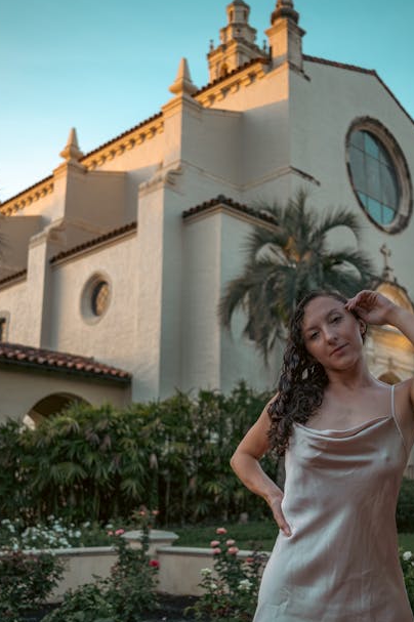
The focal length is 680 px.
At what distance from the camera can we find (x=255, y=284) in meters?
14.2

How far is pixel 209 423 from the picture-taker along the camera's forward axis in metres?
14.3

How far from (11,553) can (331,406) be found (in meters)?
5.20

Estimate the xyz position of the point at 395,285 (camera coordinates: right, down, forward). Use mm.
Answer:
(5826, -794, 20888)

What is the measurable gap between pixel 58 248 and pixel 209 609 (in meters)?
18.3

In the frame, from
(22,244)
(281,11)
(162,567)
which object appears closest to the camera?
(162,567)

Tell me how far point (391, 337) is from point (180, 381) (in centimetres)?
793

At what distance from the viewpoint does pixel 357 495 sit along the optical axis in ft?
6.58

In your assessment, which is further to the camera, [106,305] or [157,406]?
[106,305]

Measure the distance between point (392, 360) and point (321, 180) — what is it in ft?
19.7

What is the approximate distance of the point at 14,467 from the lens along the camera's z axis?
14.2 m

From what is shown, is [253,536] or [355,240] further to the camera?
[355,240]

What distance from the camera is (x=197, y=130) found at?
790 inches

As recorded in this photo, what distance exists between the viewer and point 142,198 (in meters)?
18.8

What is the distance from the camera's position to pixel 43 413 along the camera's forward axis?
783 inches

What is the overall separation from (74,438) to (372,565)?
11.9m

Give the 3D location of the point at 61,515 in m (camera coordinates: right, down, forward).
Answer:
(-2.74, 3.87, 12.83)

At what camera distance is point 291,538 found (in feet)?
6.67

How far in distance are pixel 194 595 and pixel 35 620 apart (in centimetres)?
233

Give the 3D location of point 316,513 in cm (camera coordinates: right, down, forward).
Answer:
(33, 61, 203)

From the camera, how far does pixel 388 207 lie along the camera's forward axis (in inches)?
937

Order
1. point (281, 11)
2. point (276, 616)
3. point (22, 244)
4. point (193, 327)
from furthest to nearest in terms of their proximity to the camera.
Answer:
point (22, 244) > point (281, 11) > point (193, 327) > point (276, 616)

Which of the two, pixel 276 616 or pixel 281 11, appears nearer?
pixel 276 616
